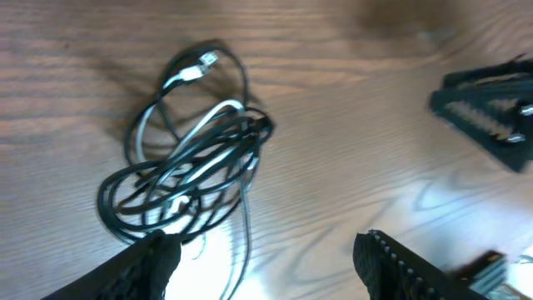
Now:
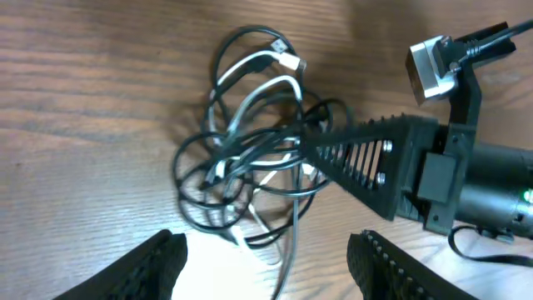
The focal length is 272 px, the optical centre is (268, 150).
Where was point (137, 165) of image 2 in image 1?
[67, 162]
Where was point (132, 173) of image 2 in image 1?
[62, 171]
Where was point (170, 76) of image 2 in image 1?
[85, 69]
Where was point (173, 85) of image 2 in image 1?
[90, 78]
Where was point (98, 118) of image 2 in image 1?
[13, 120]
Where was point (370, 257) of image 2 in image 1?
on the gripper
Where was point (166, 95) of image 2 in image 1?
[84, 89]
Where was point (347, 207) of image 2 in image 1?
[292, 175]
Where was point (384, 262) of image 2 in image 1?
on the gripper
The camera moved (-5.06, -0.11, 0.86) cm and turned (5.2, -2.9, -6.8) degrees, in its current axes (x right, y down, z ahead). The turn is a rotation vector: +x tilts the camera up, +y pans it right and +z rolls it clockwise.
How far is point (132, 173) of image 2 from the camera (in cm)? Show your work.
In image 1: (62, 171)
Lens distortion: small
Without the rotation = (62, 171) rotated by (-5.2, 2.9, 6.8) degrees = (79, 172)
Shift in x = 79 − 132 = -53 px
Pixels from centre = 79 − 268 = -189 px
Depth = (focal length × move right − pixels from centre × move ahead) / shift = (272 × (-5.06) − (-189) × 0.86) / (-53) = (-1376.32 − (-162.54)) / (-53) = -1213.78 / (-53) = 22.9 cm
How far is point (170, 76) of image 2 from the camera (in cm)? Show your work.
In image 1: (85, 69)
Lens distortion: small
Without the rotation = (85, 69) rotated by (-5.2, 2.9, 6.8) degrees = (117, 78)
Shift in x = 117 − 170 = -53 px
Pixels from centre = 117 − 268 = -151 px
Depth = (focal length × move right − pixels from centre × move ahead) / shift = (272 × (-5.06) − (-151) × 0.86) / (-53) = (-1376.32 − (-129.86)) / (-53) = -1246.46 / (-53) = 23.5 cm
